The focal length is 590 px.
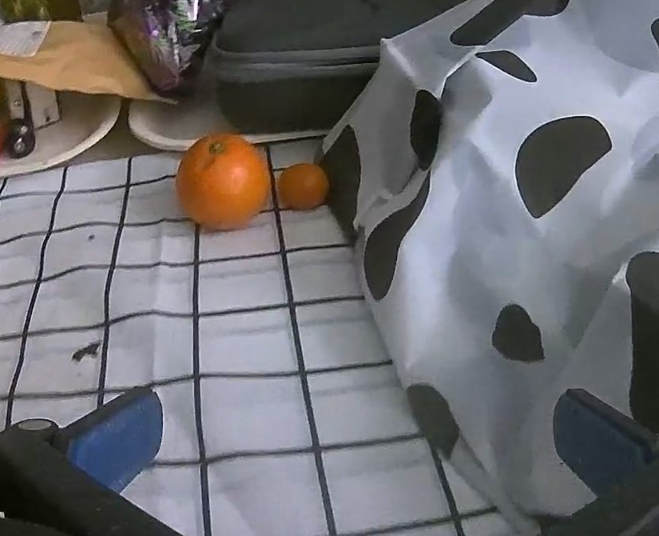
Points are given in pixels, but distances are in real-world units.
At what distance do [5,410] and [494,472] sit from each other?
218 mm

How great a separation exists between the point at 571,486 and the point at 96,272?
0.833 ft

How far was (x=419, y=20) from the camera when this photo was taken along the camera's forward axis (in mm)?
344

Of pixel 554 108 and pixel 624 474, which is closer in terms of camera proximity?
pixel 624 474

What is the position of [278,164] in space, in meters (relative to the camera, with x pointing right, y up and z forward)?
(-0.033, 0.066, 0.382)

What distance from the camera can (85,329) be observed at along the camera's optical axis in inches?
11.05

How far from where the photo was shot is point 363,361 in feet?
0.875

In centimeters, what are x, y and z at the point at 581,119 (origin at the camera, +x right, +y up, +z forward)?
(11.3, 6.6, 24.7)

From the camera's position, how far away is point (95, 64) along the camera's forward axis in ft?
1.258

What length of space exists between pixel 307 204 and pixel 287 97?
6.7cm

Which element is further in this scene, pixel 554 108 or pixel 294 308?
pixel 294 308

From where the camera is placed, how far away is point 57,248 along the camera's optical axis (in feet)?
1.066

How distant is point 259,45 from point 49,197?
167mm

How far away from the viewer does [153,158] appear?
1.263 ft

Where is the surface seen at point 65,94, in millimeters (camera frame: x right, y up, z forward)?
(-221, 142, 451)

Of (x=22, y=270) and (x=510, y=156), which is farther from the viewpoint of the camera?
(x=22, y=270)

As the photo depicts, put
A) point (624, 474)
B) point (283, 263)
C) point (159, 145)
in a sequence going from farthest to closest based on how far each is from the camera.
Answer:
point (159, 145), point (283, 263), point (624, 474)

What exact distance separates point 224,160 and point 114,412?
0.216m

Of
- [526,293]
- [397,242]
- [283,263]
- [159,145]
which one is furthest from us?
[159,145]

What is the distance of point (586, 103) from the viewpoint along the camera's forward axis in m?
0.255

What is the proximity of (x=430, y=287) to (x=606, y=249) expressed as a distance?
77 mm

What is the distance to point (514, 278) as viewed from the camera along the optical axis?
0.244 metres

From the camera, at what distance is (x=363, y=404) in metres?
0.250
